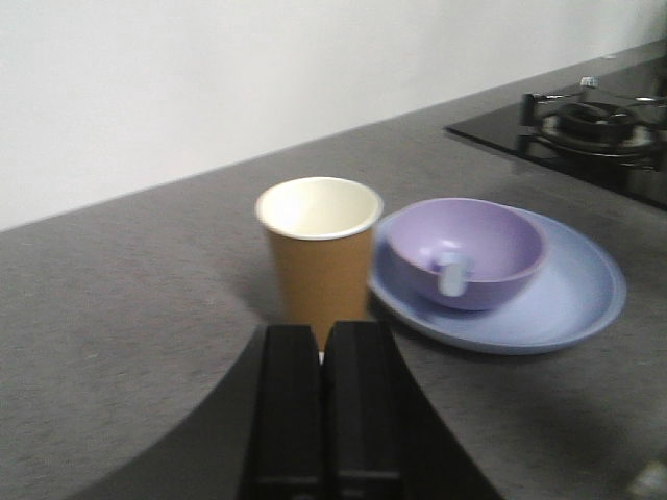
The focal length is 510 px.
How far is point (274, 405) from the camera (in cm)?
9.0
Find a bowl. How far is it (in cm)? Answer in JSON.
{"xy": [474, 245], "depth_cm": 51.3}
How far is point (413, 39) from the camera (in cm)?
86.2
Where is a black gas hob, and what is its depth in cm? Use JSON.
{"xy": [594, 125], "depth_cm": 69.0}
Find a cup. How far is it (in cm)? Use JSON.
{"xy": [318, 261], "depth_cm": 34.9}
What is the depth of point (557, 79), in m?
1.06
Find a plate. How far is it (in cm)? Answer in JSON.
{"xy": [578, 302], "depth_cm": 45.0}
